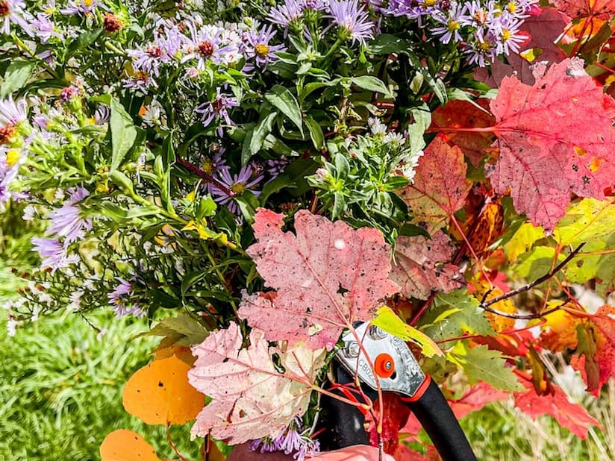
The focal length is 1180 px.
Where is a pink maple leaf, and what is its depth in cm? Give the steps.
Pixel: (558, 143)
Edge pixels: (552, 228), (558, 63)
Span in pixels = √((558 − 552)² + (228 − 63)²) = 165 px
Physical span ≈ 9.1 cm
Distance = focal length × physical span ÷ span in pixels = 1180 × 9.1 ÷ 165 = 65.1 cm
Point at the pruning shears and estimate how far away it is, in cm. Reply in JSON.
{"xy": [348, 428], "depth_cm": 69.4}
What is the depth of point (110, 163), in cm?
57.4
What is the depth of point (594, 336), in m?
0.75
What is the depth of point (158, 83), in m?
0.60
